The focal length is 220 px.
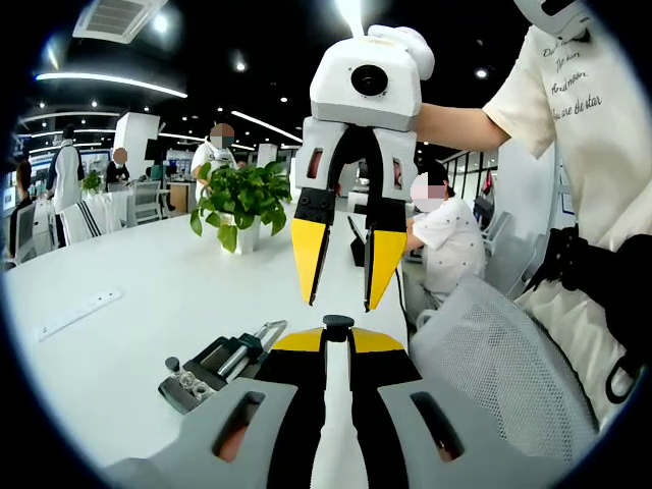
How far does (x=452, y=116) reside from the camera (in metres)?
0.223

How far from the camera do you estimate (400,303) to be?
0.481 m

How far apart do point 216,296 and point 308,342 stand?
0.405 m

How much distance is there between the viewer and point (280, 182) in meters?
0.665

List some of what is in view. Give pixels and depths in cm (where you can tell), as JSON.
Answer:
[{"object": "leafy green potted plant", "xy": [240, 204], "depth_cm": 60.7}, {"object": "grey mesh office chair", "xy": [488, 346]}]

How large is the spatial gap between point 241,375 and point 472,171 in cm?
498.4

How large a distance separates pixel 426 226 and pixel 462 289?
1.714ft

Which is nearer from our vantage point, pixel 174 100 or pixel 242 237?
pixel 242 237

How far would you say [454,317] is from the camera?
27.5cm

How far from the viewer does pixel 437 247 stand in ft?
2.577

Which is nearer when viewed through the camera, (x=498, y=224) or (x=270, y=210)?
(x=270, y=210)

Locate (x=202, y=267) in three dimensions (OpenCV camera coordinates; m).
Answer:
(-0.367, 0.088, 0.521)

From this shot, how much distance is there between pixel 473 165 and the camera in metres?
3.730

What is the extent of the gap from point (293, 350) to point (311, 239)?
0.063m

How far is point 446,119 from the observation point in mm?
223

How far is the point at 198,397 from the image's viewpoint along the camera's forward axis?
0.450ft

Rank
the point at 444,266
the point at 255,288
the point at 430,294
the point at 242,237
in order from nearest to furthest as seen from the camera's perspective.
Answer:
the point at 255,288 → the point at 242,237 → the point at 444,266 → the point at 430,294

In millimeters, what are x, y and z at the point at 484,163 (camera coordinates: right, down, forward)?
(2901, -1388, 3210)
